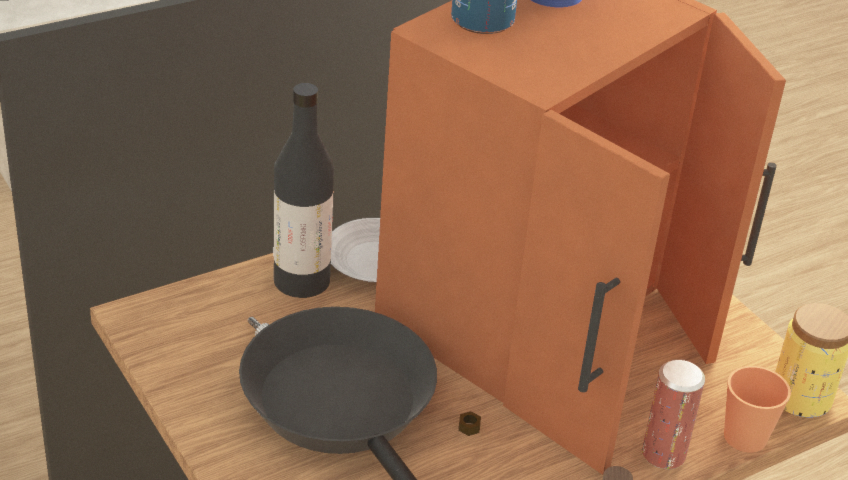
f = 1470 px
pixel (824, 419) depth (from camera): 1.83m
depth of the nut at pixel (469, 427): 1.76m
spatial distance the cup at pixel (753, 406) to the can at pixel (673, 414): 0.10m
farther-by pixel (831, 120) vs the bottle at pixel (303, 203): 2.03m
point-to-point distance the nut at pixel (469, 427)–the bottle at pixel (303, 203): 0.35m
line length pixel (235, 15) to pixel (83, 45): 0.23m
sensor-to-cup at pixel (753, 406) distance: 1.72m
